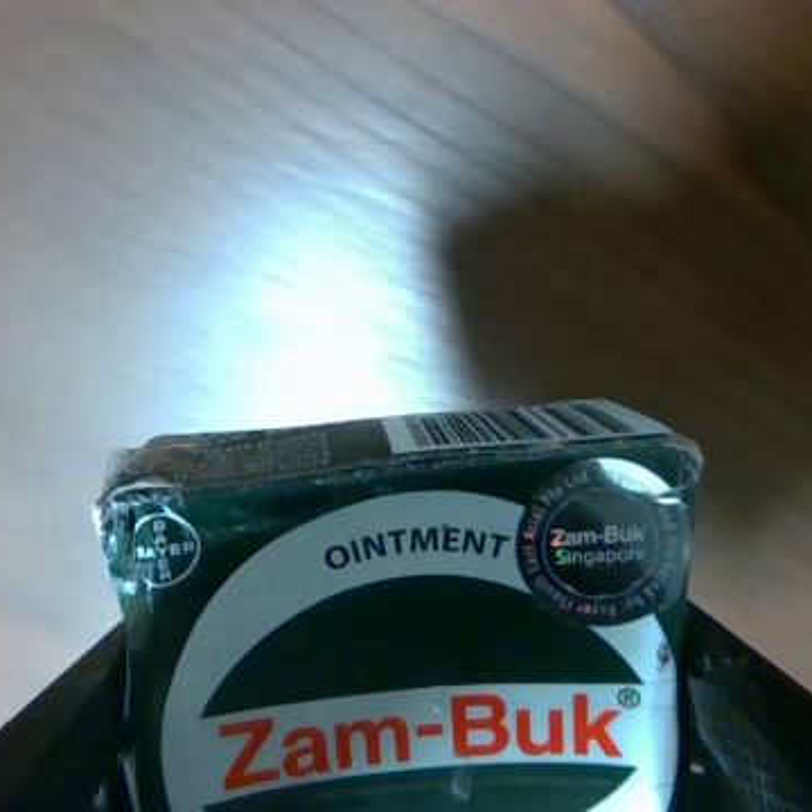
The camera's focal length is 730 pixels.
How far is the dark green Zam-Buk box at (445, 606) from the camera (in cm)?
6.6
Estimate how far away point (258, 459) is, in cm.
6.9
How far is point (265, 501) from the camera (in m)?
0.063
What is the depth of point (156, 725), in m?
0.066
